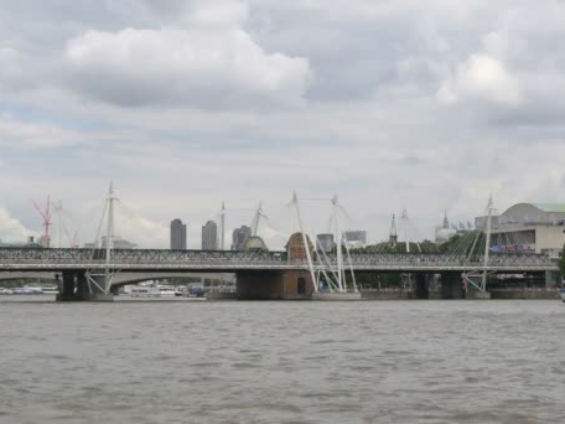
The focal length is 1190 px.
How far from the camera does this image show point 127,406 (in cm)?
4031

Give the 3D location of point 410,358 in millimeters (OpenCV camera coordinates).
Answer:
(6417, 7349, 59297)

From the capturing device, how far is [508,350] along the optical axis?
213 feet

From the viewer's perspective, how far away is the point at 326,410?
39.2m

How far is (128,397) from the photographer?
42725 millimetres

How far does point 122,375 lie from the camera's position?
5093 centimetres

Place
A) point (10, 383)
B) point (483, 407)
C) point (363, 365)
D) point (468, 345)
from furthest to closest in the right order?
point (468, 345) → point (363, 365) → point (10, 383) → point (483, 407)

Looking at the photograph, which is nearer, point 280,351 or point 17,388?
point 17,388

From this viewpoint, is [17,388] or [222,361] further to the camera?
[222,361]

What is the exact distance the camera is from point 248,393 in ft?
144

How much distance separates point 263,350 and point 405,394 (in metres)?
23.8

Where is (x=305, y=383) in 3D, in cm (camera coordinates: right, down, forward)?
(91, 684, 4737)

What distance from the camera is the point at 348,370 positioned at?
174 ft

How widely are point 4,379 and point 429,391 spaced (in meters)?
17.4

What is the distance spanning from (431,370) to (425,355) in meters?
9.03

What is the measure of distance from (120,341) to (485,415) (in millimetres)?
39953

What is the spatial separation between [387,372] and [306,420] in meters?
15.5

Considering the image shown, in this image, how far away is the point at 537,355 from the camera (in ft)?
201

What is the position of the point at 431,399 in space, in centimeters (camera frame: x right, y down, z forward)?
(527, 663, 4182)

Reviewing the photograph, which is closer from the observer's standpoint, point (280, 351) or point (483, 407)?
point (483, 407)

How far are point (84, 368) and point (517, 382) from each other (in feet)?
63.9

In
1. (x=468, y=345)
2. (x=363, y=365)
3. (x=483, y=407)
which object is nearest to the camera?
(x=483, y=407)

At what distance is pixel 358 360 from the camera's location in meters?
58.6
